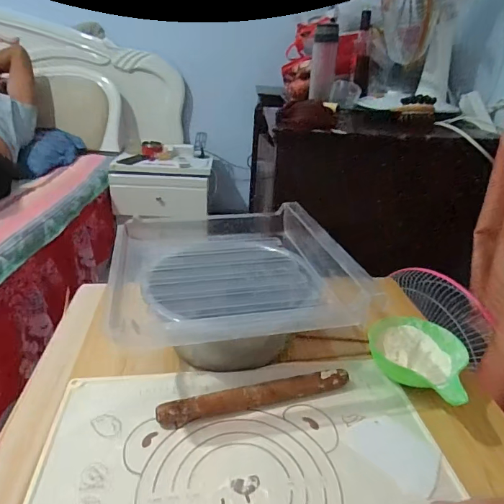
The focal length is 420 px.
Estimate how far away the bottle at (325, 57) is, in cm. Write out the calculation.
Opposite edges: (327, 23), (319, 101)
True size ≈ 24.6 cm
Apparent size = √((327 − 319)² + (101 − 23)²) = 78 px
Depth = focal length × true size / apparent size = 420 × 24.6 / 78 = 132.5 cm
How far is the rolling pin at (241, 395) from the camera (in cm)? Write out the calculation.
Opposite edges: (156, 419), (349, 376)
True size ≈ 28.2 cm
Apparent size = √((349 − 156)² + (419 − 376)²) = 198 px
Depth = focal length × true size / apparent size = 420 × 28.2 / 198 = 59.8 cm
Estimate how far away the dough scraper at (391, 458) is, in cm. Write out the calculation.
Opposite edges: (353, 425), (434, 491)
True size ≈ 13.5 cm
Apparent size = √((434 − 353)² + (491 − 425)²) = 104 px
Depth = focal length × true size / apparent size = 420 × 13.5 / 104 = 54.5 cm
